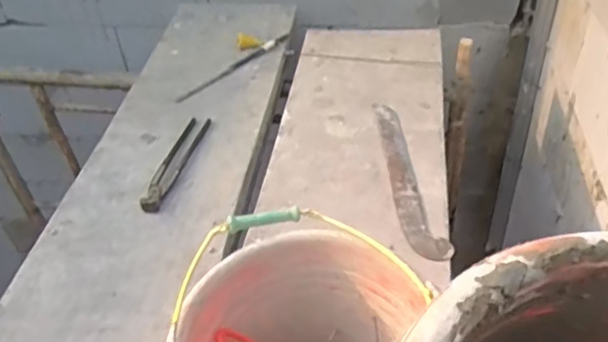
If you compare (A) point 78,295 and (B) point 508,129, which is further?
(B) point 508,129

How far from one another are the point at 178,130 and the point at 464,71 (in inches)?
23.89

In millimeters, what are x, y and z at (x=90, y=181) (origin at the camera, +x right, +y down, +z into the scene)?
(-377, 19, 1055)

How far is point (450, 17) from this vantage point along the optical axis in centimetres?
161.3

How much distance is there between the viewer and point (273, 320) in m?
0.664

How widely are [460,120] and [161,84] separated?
2.174 feet

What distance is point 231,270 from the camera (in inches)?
24.94

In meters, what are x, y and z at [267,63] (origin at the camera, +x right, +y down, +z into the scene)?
(-0.081, -0.241, 1.332)

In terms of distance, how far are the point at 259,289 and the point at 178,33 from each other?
0.966 metres

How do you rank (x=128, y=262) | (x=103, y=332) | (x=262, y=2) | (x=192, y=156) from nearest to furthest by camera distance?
(x=103, y=332) < (x=128, y=262) < (x=192, y=156) < (x=262, y=2)

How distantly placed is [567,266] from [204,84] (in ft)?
3.390

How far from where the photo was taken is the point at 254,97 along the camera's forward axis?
4.008 ft

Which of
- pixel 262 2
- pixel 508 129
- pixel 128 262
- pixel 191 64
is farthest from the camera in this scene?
pixel 508 129

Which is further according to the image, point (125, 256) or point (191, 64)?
point (191, 64)

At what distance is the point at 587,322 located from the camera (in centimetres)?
37.1

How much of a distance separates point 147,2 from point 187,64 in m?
0.460

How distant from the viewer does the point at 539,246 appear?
1.012 ft

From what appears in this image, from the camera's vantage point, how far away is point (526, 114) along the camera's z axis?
1670 millimetres

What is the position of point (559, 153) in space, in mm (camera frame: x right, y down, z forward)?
(592, -41, 1383)

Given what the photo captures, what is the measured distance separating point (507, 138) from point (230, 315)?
1.376 m

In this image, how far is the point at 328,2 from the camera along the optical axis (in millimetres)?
1643

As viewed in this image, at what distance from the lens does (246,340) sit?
0.645 meters

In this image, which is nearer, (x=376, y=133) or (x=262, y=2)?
(x=376, y=133)
